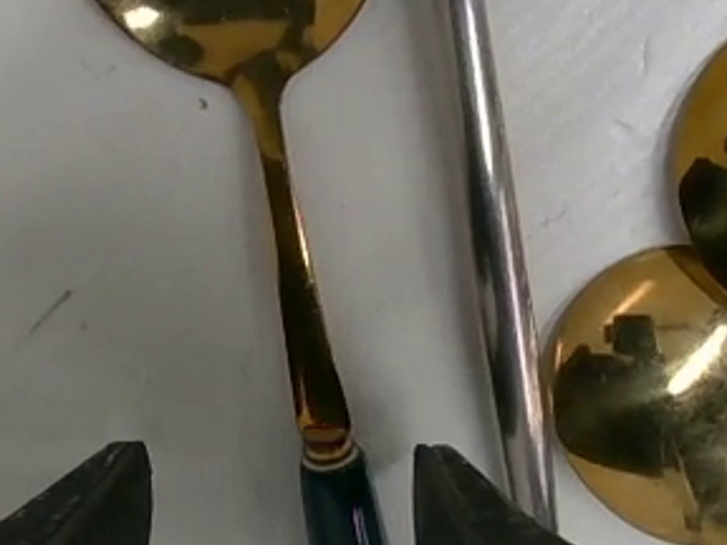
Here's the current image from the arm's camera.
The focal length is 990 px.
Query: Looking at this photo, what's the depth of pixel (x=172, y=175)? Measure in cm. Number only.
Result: 13.4
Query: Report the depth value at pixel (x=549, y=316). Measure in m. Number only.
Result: 0.147
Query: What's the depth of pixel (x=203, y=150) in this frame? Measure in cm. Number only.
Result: 13.3
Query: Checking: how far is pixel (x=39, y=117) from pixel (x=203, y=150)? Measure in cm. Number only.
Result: 2.2
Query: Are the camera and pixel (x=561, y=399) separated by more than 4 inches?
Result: yes
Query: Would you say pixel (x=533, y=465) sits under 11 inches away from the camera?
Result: yes
